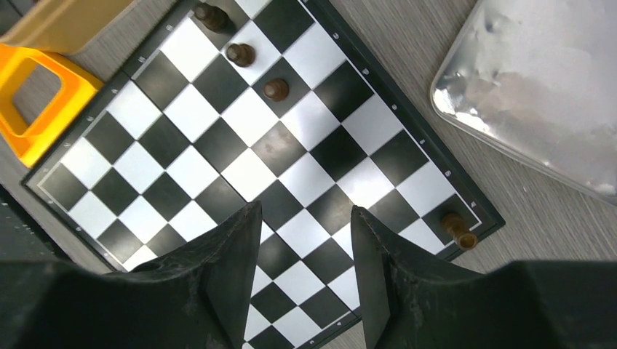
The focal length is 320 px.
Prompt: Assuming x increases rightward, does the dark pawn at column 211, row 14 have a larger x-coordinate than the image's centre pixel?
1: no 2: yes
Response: 1: no

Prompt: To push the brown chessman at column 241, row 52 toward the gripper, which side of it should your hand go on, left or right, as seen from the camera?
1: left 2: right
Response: 1: left

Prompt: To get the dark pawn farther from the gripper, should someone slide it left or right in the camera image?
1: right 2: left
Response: 2: left

